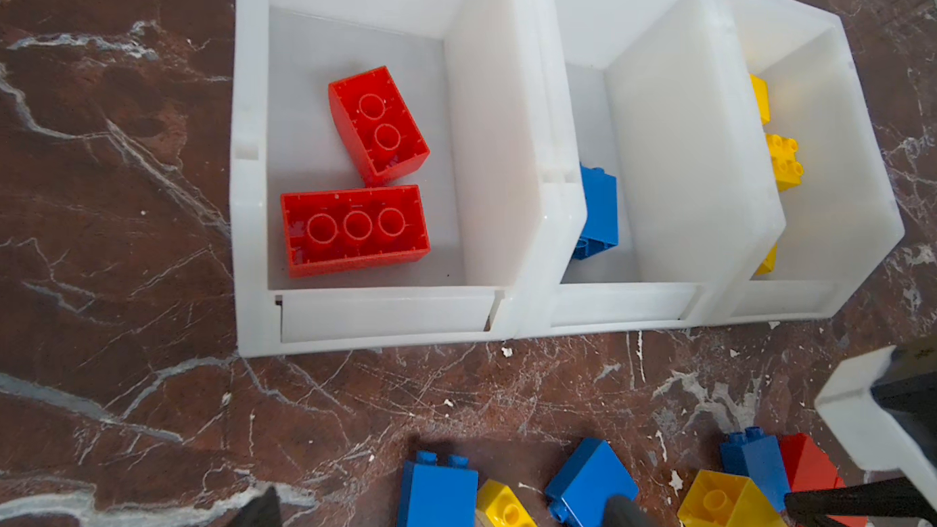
> If the red lego at pixel (385, 144) is towed to the right on screen, is it being pulled toward the blue brick at pixel (750, 452)?
Yes
> Ranking the objects by how close they appear to the image's bottom edge, closest first, does the red lego at pixel (385, 144) rank above the blue brick at pixel (750, 452)?
No
> If you index the photo as a matrix with rows counted from the top, does the blue brick at pixel (750, 452) sit in a later row than the red lego at pixel (385, 144)?
Yes
> Put a dot at the midpoint of the blue brick at pixel (750, 452) and the blue lego at pixel (439, 488): is the blue brick at pixel (750, 452) to the dot's left or right?
Right
